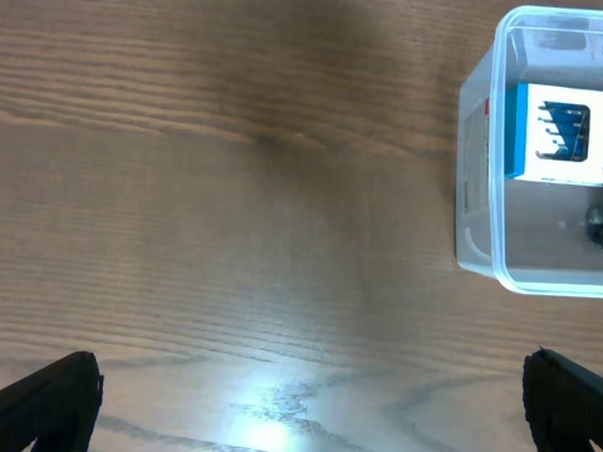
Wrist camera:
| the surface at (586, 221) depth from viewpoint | 34.3 centimetres |
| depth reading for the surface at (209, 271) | 33.9 centimetres |
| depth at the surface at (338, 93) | 35.0 centimetres |
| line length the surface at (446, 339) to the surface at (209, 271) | 20.5 centimetres |
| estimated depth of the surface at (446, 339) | 33.6 centimetres |
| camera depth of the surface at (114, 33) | 35.3 centimetres |
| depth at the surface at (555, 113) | 32.5 centimetres |
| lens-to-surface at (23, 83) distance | 34.9 centimetres |
